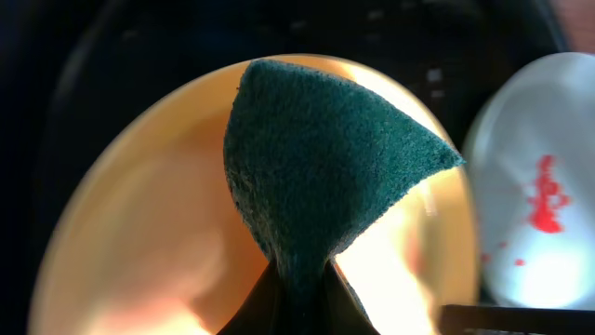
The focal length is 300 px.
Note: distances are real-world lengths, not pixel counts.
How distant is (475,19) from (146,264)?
238mm

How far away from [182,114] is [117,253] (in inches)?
2.20

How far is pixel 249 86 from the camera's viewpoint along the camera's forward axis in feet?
0.267

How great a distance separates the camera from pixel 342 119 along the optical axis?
0.078 meters

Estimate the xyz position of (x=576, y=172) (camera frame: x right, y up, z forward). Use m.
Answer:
(0.201, -0.004, 0.217)

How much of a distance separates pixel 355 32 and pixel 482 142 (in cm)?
10.2

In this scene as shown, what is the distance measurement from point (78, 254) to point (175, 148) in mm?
48

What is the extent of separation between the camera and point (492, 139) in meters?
0.188

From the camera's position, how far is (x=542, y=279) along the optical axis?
206mm

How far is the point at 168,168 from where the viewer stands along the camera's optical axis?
117 millimetres

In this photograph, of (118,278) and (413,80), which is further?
(413,80)

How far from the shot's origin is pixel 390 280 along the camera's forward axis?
159mm

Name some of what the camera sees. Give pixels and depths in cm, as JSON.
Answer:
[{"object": "yellow plate", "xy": [139, 243], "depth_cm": 11.1}, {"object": "sponge", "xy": [316, 167], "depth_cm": 7.7}]

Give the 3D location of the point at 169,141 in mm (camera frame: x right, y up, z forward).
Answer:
(-50, 10, 116)

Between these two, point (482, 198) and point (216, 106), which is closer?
point (216, 106)

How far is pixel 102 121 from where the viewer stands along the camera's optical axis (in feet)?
0.347

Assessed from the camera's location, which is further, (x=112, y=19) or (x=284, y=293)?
(x=112, y=19)

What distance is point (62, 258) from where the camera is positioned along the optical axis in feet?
0.324
